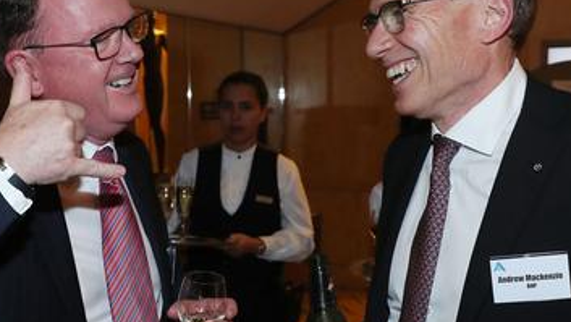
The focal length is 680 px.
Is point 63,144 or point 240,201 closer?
point 63,144

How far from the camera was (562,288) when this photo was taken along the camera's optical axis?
4.44 ft

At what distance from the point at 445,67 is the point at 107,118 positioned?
782 millimetres

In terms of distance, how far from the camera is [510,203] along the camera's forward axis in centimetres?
141

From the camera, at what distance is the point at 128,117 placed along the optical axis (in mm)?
1607

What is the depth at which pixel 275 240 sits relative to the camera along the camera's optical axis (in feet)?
11.8

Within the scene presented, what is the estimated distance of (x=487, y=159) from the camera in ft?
5.09

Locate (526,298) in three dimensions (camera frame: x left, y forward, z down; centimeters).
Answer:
(-47, 136, 27)

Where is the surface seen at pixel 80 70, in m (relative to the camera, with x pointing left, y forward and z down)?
(0.47, 1.53, -0.21)

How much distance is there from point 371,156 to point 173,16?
9.63 ft

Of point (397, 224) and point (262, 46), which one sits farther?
point (262, 46)

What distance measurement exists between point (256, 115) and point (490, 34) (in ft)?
8.28

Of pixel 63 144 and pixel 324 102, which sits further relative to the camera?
pixel 324 102

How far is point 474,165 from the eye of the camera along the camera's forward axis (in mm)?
1561

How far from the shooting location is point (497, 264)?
1381 mm

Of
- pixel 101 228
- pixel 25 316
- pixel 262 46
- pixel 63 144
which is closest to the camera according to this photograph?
pixel 63 144

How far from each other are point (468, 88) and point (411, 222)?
0.37 m

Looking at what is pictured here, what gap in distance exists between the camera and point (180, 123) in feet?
19.8

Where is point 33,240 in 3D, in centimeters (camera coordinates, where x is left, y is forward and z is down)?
(52, 137, 16)

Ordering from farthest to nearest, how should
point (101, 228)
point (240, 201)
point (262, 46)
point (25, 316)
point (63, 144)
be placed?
point (262, 46) > point (240, 201) > point (101, 228) > point (25, 316) > point (63, 144)

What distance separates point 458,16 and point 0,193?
3.37 feet

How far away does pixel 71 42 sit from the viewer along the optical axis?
1.51 metres

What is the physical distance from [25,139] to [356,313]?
6168mm
